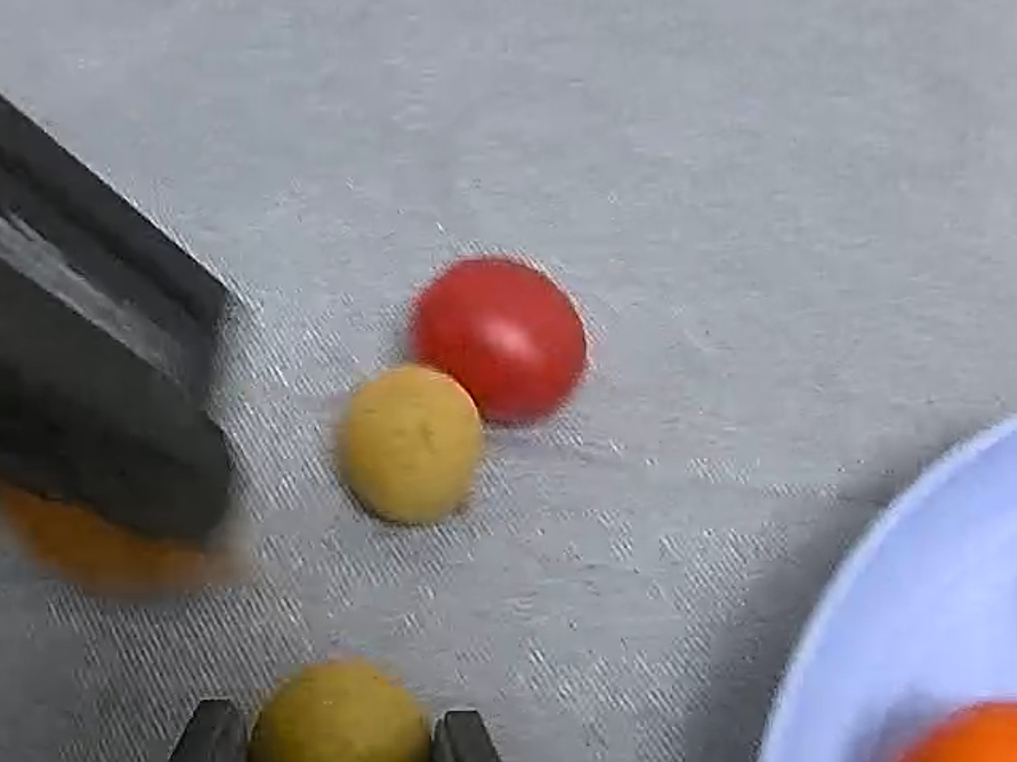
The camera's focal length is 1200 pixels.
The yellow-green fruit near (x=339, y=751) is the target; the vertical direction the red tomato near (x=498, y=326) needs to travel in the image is down.
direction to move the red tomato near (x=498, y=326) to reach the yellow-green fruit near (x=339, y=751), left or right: left
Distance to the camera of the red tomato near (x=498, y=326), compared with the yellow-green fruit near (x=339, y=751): farther.
